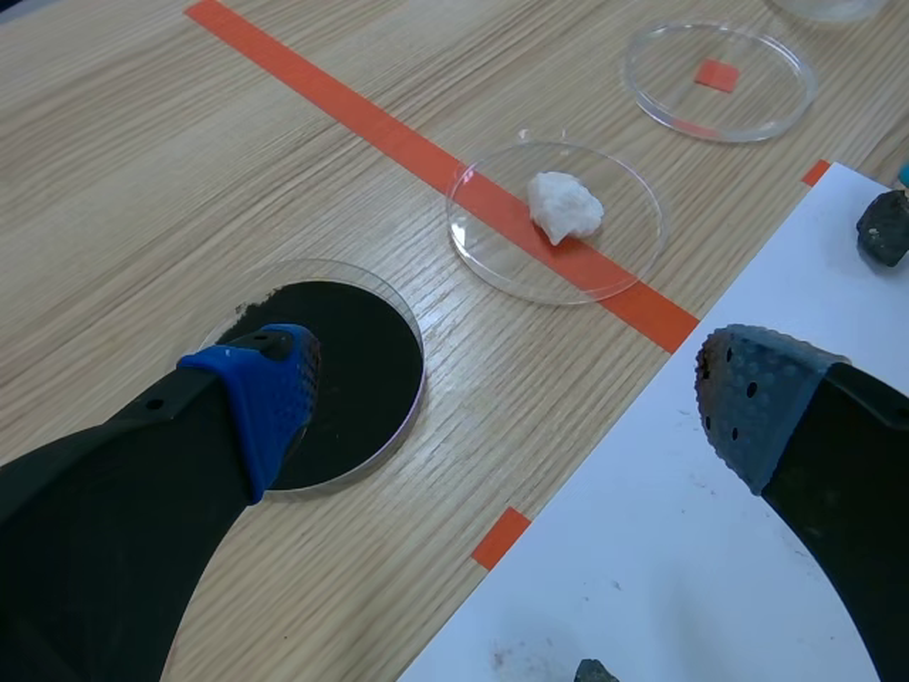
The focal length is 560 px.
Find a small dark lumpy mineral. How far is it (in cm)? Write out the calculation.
Position in the image: (885, 220)
Opposite edges: (883, 193), (883, 263)
Size in pixels = 263 - 193 = 70 px
Actual size: about 2.7 cm
Depth = focal length * actual size / size in pixels = 560 * 2.7 / 70 = 21.6 cm
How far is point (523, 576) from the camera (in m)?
0.165
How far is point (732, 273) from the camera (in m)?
0.219
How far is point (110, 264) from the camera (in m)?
0.222
